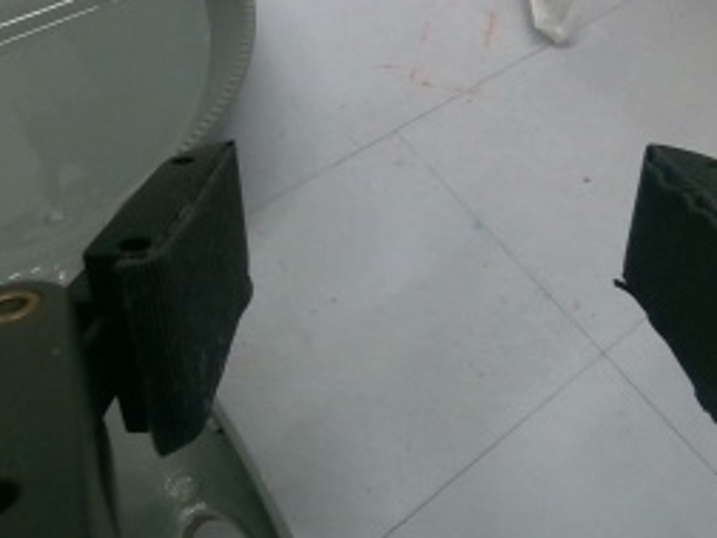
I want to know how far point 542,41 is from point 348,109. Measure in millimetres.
77 millimetres
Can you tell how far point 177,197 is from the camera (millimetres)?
90 millimetres
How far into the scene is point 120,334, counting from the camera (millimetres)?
82 millimetres
